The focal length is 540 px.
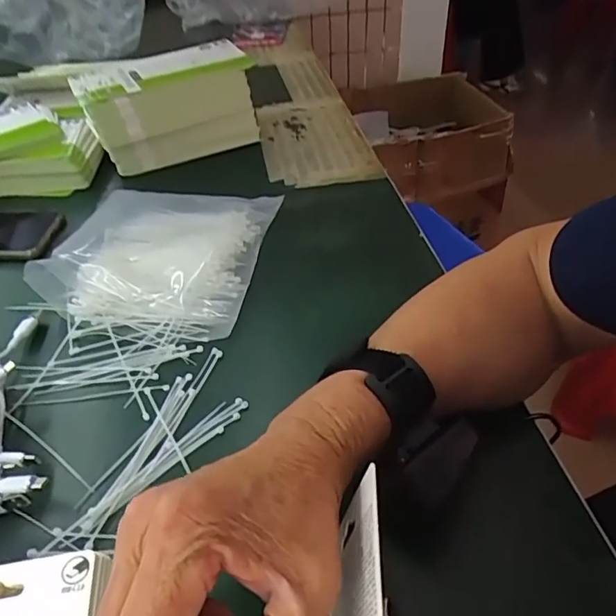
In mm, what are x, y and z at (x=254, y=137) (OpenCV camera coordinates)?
(-65, -206, 649)

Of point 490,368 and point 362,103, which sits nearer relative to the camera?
point 490,368

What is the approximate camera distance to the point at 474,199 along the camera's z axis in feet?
4.350

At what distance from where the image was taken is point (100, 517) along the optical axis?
12.93 inches

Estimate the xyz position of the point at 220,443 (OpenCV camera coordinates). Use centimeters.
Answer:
(-6.1, 9.5, 37.3)

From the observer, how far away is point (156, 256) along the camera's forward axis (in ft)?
1.570

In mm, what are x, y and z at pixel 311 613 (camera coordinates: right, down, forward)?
(1, 117, 205)

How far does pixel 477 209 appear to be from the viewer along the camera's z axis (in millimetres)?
1347

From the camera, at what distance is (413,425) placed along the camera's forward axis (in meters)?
0.304

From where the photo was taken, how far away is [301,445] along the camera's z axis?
25.5cm

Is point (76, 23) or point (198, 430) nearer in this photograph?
point (198, 430)

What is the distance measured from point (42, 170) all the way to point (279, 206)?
268 millimetres

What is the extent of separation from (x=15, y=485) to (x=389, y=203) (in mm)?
407

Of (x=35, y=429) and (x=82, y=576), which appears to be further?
(x=35, y=429)

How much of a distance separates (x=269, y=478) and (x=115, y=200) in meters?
0.420

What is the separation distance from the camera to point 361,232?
1.754 ft

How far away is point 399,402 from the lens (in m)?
0.297

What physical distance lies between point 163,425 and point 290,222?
247 millimetres

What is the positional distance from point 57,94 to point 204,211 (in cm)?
28.7

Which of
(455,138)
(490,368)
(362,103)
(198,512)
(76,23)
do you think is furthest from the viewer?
(362,103)

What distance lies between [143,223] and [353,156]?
25.3 centimetres

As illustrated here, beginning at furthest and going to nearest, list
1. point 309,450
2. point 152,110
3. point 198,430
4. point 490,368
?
point 152,110 → point 198,430 → point 490,368 → point 309,450

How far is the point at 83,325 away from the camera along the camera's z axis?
1.461ft
